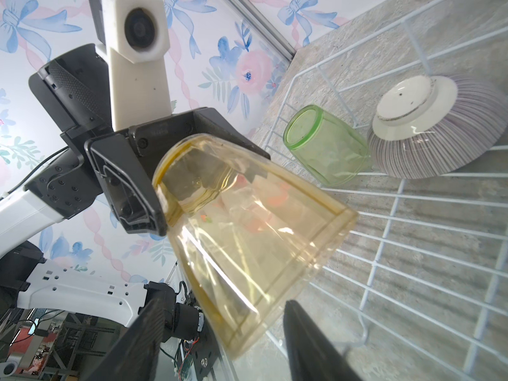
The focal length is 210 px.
Give me the in-plane correction for aiming the gripper at the upturned striped bowl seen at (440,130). [mm] -> You'd go 200 mm to the right and 44 mm up.
How far to the left or right of where the gripper is pointing is the green tumbler? [mm] -> 135 mm to the right to line up with the green tumbler.
Tool tip moves 300 mm along its heading. Still short of the upturned striped bowl afterwards? (yes/no) -> no
From the fingertips, how far forward (along the gripper axis) is the green tumbler? [mm] -> Approximately 203 mm.
Looking through the gripper camera, what's the vertical distance between the gripper's aim line and the green tumbler? [mm] -> 13 mm up.
